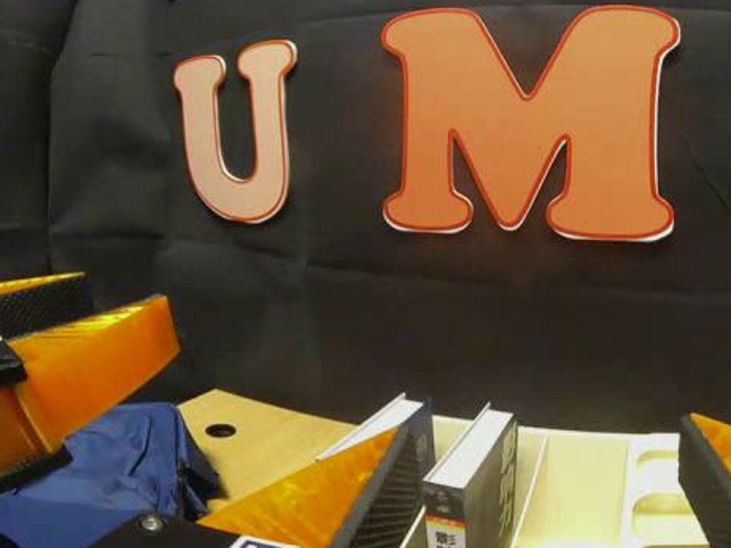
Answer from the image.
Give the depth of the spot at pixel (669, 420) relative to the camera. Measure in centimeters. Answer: 58.5
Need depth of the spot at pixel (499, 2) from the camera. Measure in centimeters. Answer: 50.2
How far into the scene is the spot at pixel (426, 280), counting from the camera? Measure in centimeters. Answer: 66.2
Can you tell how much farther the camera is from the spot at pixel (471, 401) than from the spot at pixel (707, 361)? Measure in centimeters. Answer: 16.7
